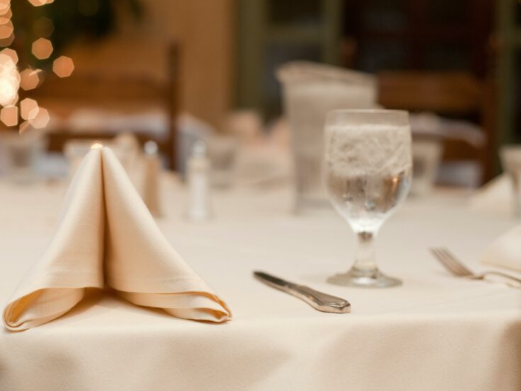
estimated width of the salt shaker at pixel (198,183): 2.9 cm
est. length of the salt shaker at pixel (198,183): 10.7 cm
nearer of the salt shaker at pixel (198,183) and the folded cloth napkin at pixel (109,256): the folded cloth napkin
